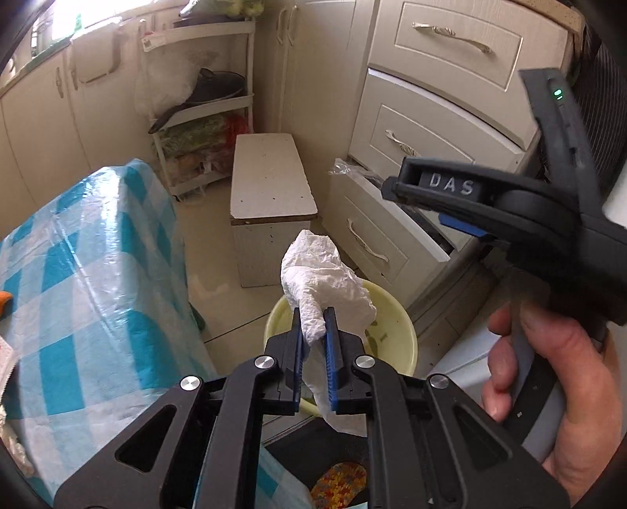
pixel (405, 354) depth (from camera) ... 32.4 cm.
pixel (402, 151) depth (from camera) ... 39.8 cm.
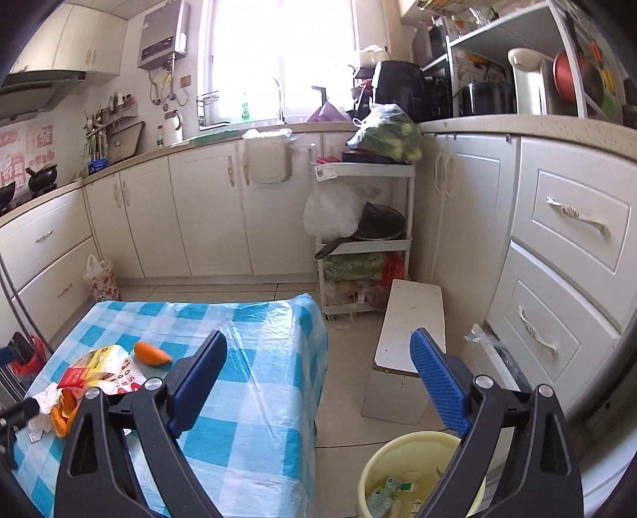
pixel (335, 201) depth (from camera) ... 79.6 cm.
pixel (237, 114) depth (from camera) ... 136.0 cm.
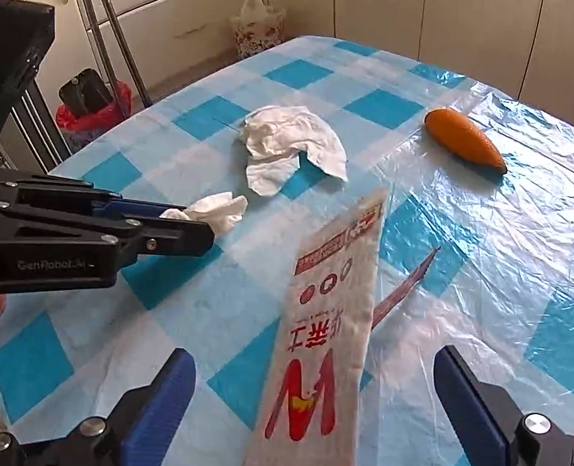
pixel (295, 47) depth (from camera) ... 41.6 cm.
pixel (479, 309) depth (from camera) ... 16.7 cm.
